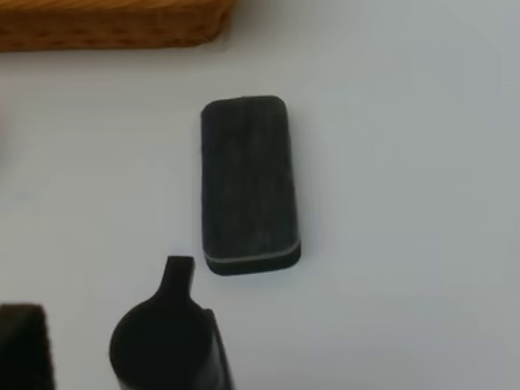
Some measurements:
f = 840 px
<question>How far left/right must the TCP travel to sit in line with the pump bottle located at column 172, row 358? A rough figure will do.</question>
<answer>left by 2 inches</answer>
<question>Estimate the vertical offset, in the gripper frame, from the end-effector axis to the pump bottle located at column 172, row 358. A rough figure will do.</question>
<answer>down by 3 inches</answer>
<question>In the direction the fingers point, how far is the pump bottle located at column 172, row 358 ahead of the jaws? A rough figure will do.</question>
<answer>roughly 4 inches</answer>
